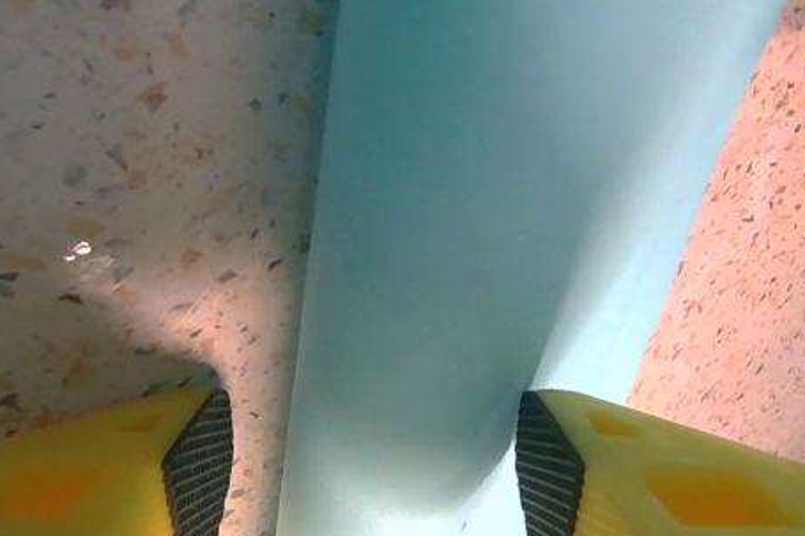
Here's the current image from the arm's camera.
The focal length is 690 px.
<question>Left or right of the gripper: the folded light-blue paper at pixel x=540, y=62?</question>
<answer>Right.</answer>
